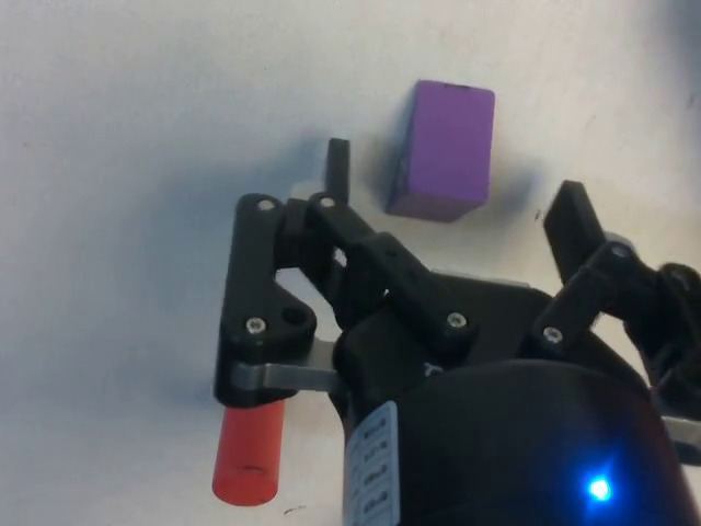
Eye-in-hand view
which of the point at [498, 52] and the point at [151, 235] does the camera see from farther away
The point at [151, 235].
Which is at less depth: the point at [490, 215] or the block located at [444, 149]?
The block located at [444, 149].
Say the depth of the point at [7, 284].
11.6 in.
